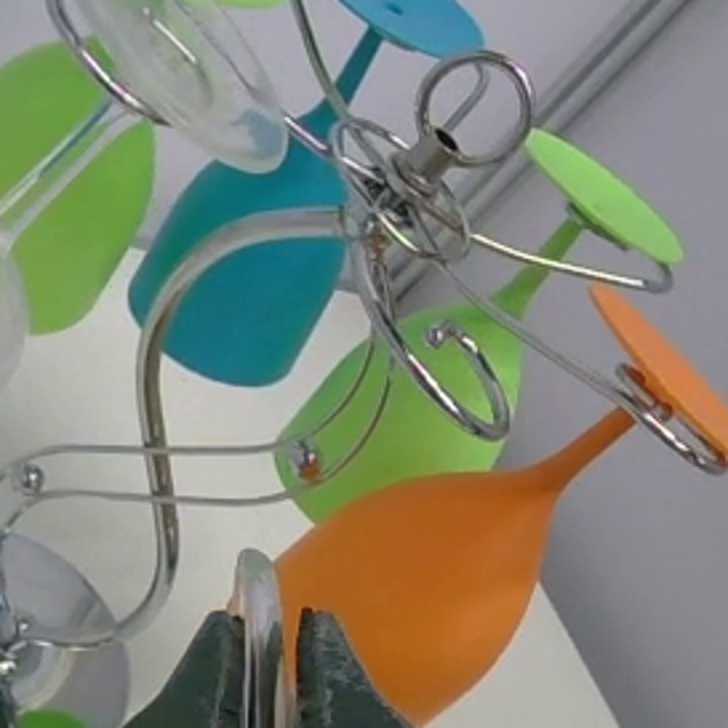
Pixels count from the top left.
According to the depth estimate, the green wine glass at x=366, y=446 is 15.4in from the camera.
